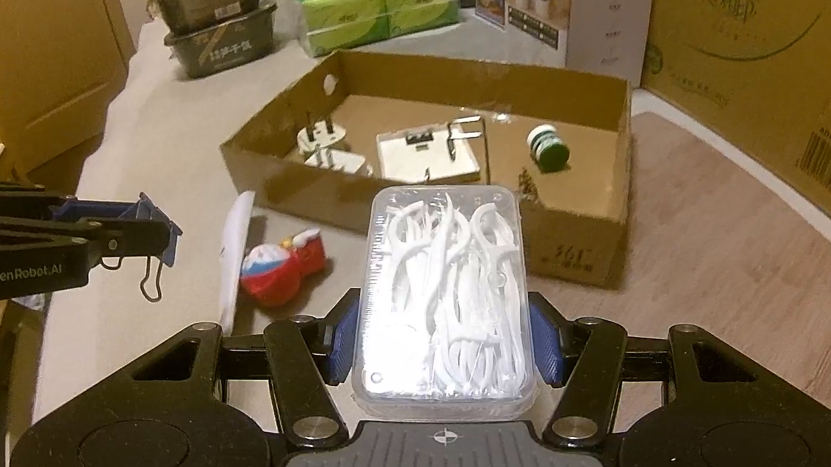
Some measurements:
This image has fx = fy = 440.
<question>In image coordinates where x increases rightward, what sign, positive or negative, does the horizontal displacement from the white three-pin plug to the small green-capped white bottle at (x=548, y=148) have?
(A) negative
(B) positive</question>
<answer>B</answer>
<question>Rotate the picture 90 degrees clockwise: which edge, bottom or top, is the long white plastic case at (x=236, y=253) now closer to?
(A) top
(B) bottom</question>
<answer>A</answer>
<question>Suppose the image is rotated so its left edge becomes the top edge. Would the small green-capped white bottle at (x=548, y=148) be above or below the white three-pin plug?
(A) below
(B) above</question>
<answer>A</answer>
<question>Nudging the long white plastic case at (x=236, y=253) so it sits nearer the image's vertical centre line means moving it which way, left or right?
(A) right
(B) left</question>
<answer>A</answer>
